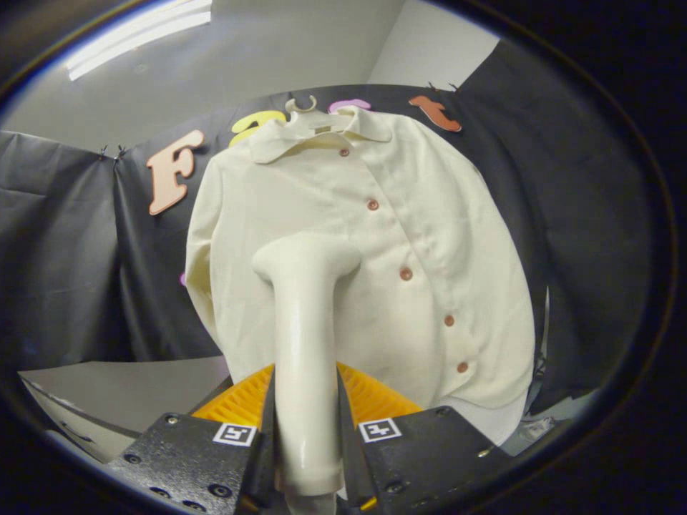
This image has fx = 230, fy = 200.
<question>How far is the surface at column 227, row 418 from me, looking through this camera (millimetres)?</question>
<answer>67 millimetres.</answer>
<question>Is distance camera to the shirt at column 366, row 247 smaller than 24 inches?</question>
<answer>Yes.</answer>
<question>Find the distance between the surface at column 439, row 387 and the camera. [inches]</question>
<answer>8.4 inches.</answer>
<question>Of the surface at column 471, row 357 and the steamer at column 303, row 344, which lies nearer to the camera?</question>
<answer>The steamer at column 303, row 344.</answer>
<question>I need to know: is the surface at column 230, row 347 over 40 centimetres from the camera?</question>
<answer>No.</answer>
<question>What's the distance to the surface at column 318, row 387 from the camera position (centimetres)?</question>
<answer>10.0 centimetres.</answer>
